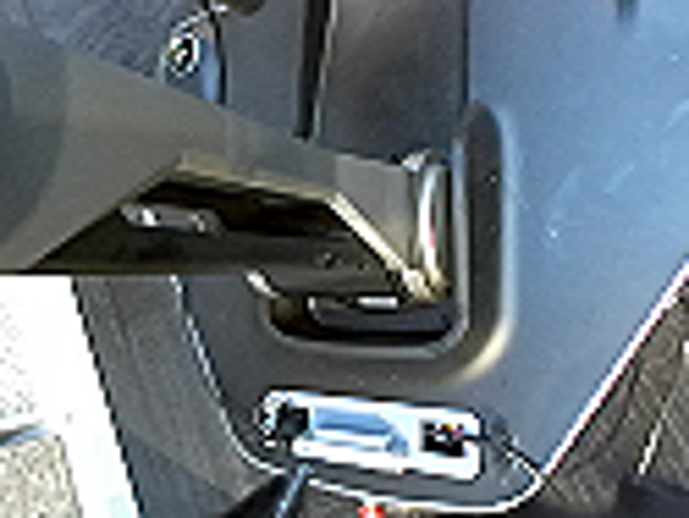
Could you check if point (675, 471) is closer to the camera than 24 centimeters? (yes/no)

No.

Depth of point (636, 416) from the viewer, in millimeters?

529

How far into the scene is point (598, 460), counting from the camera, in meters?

0.549

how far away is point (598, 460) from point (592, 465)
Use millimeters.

10

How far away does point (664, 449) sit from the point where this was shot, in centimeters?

52.3

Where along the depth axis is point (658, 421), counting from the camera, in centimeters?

51.8

